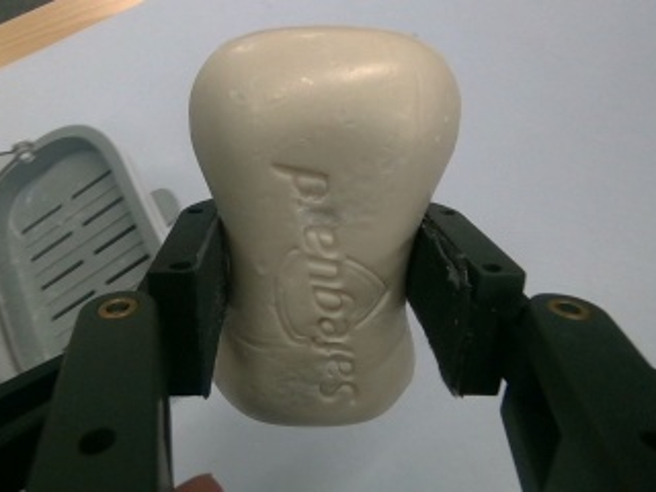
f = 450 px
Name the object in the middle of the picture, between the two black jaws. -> A cream bar of soap
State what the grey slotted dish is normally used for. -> It is used to hold a bar of soap and let water drain away.
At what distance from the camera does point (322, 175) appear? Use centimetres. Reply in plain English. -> Point (322, 175) sits about 8.2 cm away.
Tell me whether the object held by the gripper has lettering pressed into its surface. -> Yes, it has lettering.
